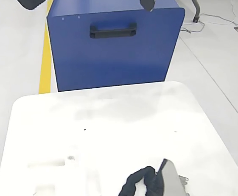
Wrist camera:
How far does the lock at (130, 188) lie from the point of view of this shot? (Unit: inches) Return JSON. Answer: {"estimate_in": 17.8}
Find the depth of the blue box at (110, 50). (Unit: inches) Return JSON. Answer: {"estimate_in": 29.8}
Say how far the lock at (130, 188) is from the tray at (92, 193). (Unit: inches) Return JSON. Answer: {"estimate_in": 3.4}
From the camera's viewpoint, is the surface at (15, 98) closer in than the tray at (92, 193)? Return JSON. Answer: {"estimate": false}
